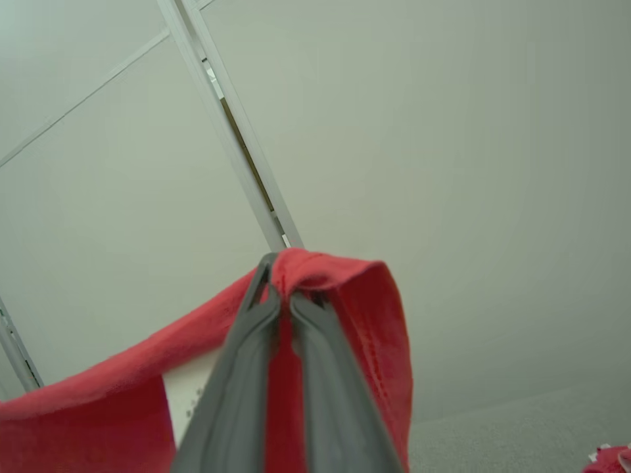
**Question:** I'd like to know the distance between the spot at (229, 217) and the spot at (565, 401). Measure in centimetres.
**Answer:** Approximately 68 cm.

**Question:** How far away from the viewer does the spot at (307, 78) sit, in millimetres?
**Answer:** 692 mm or so.

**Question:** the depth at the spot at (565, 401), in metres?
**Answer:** I'd estimate 0.46 m.

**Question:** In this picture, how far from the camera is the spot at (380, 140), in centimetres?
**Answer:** Somewhere near 70 cm.

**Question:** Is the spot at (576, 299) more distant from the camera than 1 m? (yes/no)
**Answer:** no

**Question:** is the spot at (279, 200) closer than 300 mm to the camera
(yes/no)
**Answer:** no

